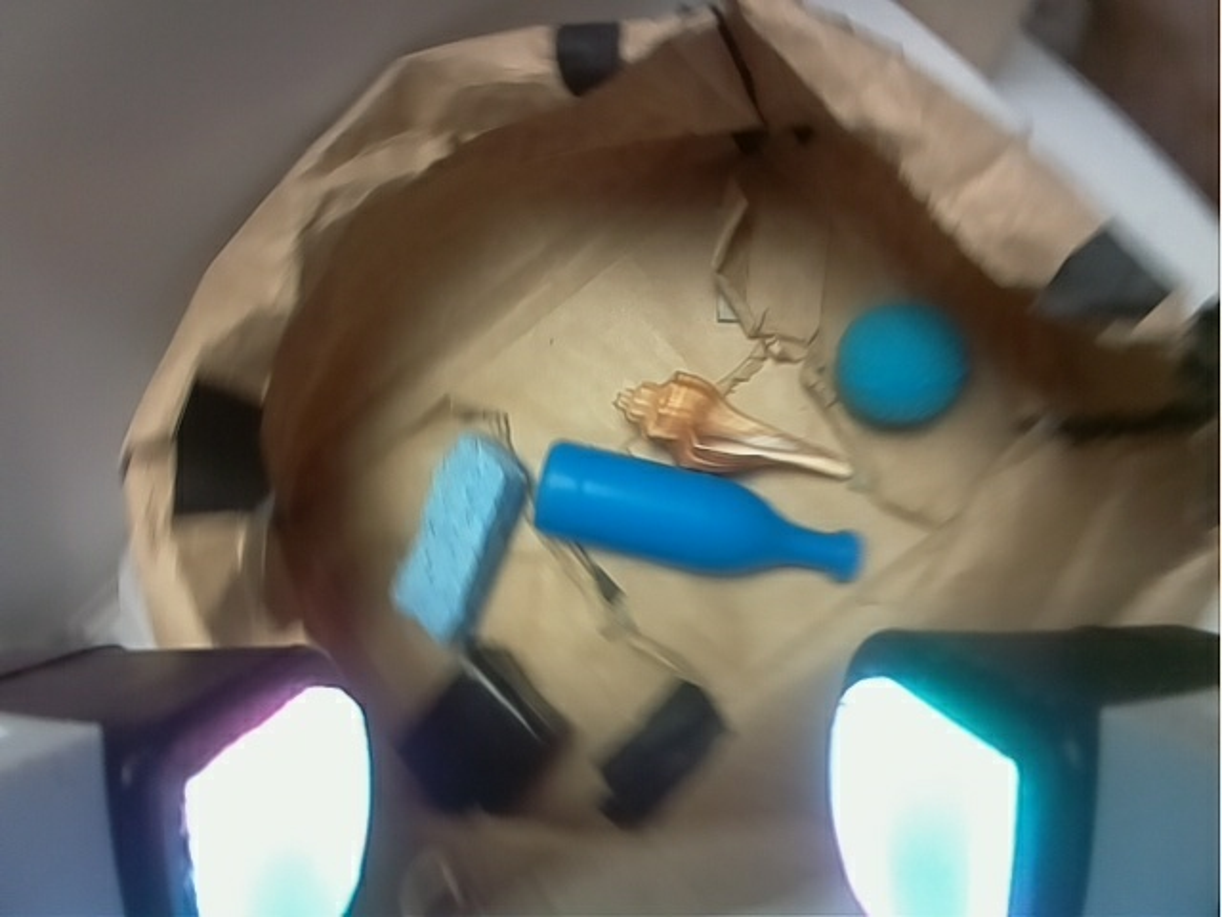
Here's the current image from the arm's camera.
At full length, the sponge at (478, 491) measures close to 68 mm.
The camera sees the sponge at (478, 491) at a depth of 219 mm.
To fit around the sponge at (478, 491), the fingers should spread 31 mm.
